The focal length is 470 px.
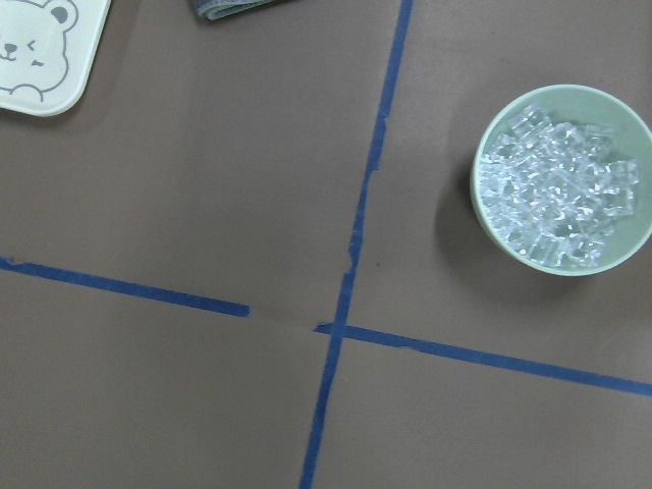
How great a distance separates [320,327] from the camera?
14.74 inches

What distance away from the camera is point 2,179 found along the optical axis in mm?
379

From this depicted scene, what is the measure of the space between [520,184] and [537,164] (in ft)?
0.07

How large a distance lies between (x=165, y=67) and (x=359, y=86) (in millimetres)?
160

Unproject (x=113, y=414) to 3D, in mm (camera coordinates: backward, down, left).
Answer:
(-367, 134, 167)

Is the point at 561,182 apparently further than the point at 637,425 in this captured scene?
No

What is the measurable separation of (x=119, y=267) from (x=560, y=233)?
0.34 meters

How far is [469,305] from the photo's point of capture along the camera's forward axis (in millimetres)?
378

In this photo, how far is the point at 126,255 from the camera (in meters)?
0.38

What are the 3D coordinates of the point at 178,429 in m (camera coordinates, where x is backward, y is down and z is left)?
(-0.367, 0.145, 0.116)

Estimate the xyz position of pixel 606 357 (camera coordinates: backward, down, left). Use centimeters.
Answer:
(-37.7, 9.2, -22.4)

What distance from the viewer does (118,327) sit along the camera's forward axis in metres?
0.37

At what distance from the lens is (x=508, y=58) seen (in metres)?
0.39

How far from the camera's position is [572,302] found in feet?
1.24

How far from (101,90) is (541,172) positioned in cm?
35.4

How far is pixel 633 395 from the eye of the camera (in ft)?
1.23

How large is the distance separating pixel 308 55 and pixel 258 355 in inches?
9.77

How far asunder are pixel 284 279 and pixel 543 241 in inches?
7.76

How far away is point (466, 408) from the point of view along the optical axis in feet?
1.22

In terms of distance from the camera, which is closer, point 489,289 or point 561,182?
point 561,182
